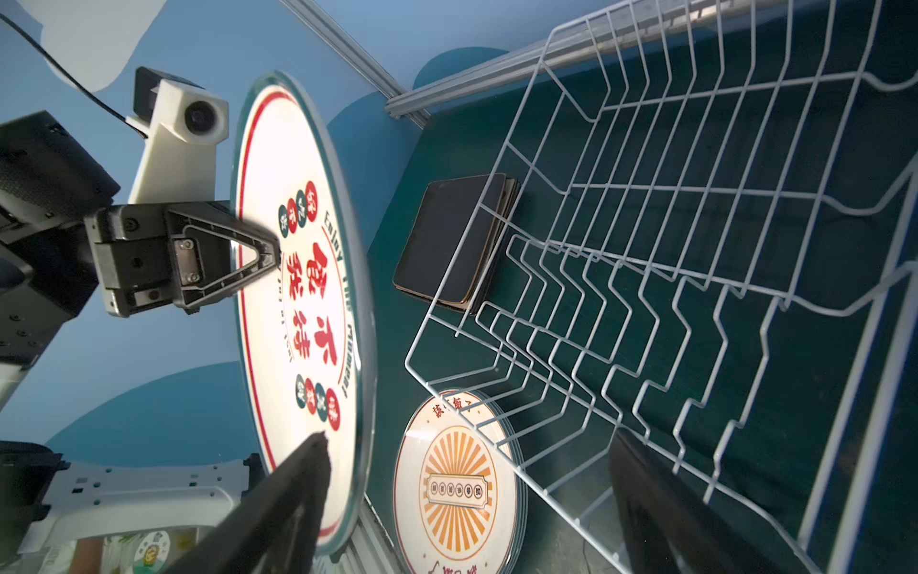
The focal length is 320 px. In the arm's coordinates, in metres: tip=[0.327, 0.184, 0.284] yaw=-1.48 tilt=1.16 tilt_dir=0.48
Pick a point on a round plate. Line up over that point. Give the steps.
Round plate: pixel (307, 336)
Where the gripper would land: (675, 473)
Error right in the image: about -0.111 m
Error up in the image: about 0.058 m
Image right, in the arm's axes = (cos(yaw), sin(yaw)) = (cos(-1.48), sin(-1.48)) = (0.091, -0.996)
Image up, in the arm's axes = (-sin(yaw), cos(yaw)) = (0.996, 0.091)
Move = error right * image right + error up * image up = -0.111 * (0.091, -0.996) + 0.058 * (0.996, 0.091) = (0.048, 0.116) m
Target = tip + move = (0.327, 0.184) + (0.048, 0.116) = (0.375, 0.300) m
Length of the move = sqrt(0.048^2 + 0.116^2) = 0.126 m
Lined up before the move (within 0.02 m)? 0.126 >= 0.02, so no
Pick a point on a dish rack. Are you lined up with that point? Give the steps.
Dish rack: pixel (703, 292)
Where the gripper would land: (675, 473)
Error right in the image: about 0.065 m
Error up in the image: about 0.134 m
Image right, in the arm's axes = (cos(yaw), sin(yaw)) = (cos(-1.48), sin(-1.48)) = (0.091, -0.996)
Image up, in the arm's axes = (-sin(yaw), cos(yaw)) = (0.996, 0.091)
Move = error right * image right + error up * image up = 0.065 * (0.091, -0.996) + 0.134 * (0.996, 0.091) = (0.139, -0.053) m
Target = tip + move = (0.327, 0.184) + (0.139, -0.053) = (0.466, 0.131) m
Length of the move = sqrt(0.139^2 + (-0.053)^2) = 0.149 m
Lined up (within 0.02 m)? 0.149 >= 0.02, so no
